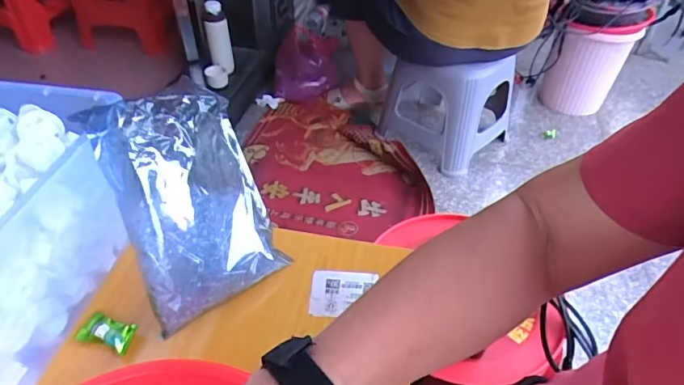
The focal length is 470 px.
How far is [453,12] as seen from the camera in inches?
38.92

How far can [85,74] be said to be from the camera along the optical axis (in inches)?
75.71

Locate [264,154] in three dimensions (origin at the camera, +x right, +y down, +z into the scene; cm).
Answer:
(-22.4, -11.1, 136.0)

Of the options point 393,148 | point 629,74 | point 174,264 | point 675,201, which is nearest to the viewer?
point 675,201

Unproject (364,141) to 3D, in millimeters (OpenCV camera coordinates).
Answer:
(67, -154, 1411)

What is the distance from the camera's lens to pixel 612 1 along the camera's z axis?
134.6cm

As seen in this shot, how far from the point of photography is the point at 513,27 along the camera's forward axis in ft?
3.534

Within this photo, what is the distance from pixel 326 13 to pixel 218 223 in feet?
6.254

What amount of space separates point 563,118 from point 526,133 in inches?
6.66

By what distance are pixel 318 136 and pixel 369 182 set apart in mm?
274

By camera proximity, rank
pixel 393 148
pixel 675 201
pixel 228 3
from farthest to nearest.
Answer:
pixel 228 3
pixel 393 148
pixel 675 201

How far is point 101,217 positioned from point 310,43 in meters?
1.120

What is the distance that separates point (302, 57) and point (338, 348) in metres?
1.303

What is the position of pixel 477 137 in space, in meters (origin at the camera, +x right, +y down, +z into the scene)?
(0.380, -0.153, 1.316)

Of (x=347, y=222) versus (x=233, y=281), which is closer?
(x=233, y=281)

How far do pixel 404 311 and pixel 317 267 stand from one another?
0.643 feet

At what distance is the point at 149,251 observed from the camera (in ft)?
1.193

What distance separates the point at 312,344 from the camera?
24.1 cm

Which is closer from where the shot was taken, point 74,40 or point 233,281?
point 233,281

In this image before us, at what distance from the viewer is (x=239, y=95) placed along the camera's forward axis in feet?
5.071

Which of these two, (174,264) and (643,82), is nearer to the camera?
(174,264)

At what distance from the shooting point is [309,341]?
0.240m

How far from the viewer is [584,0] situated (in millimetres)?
1345
